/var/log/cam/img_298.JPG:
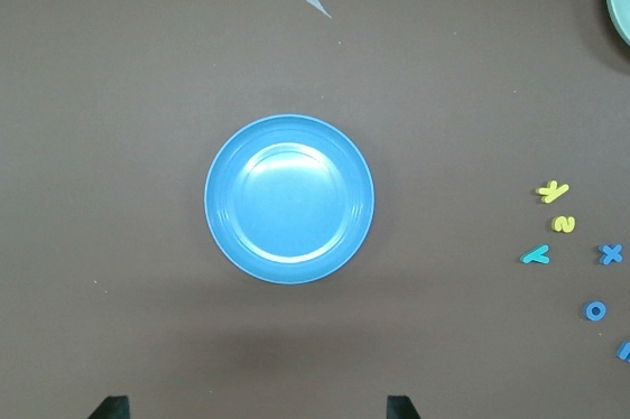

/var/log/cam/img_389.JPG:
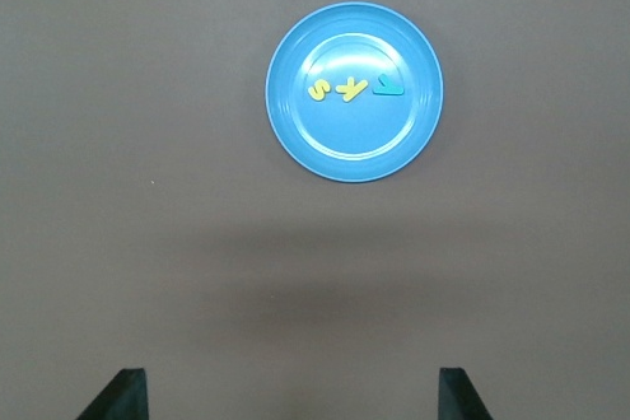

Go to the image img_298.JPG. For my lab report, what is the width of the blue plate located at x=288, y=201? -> roughly 7.8 inches
